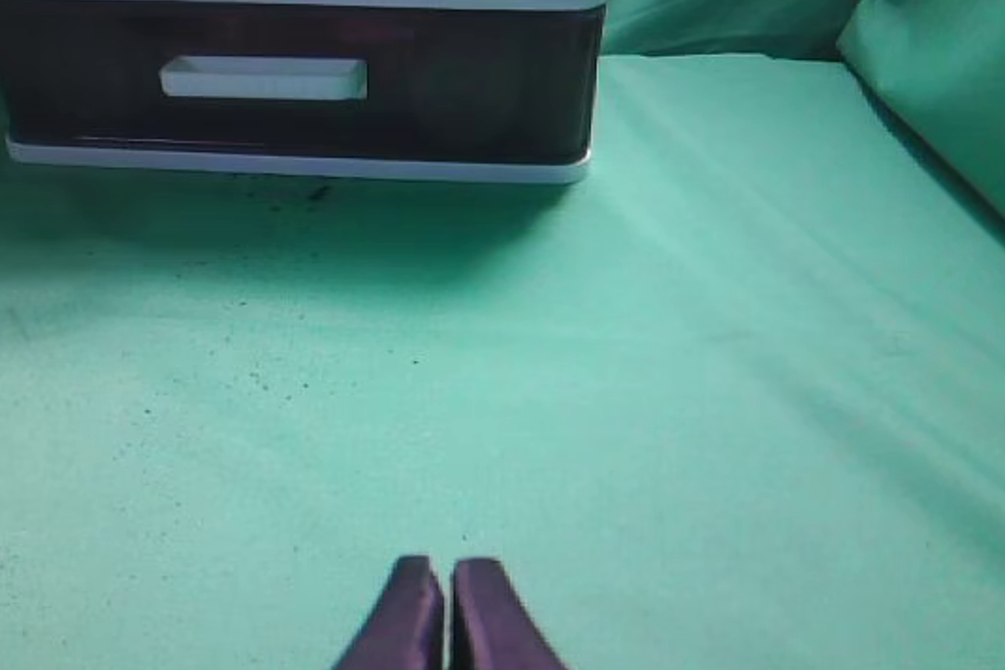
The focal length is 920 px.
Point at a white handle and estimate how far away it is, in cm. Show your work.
Pixel: (187, 78)
Endpoints: (160, 75), (365, 80)
Size in pixels = sqrt((365 - 160)^2 + (80 - 75)^2) = 205 px
Physical size: about 10.1 cm
Distance from the camera = focal length * physical size / size in pixels = 920 * 10.1 / 205 = 45.3 cm
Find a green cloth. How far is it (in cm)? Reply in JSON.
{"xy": [947, 36], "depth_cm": 51.8}
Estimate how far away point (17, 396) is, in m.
0.370
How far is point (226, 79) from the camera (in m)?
0.461
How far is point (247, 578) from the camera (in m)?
0.296
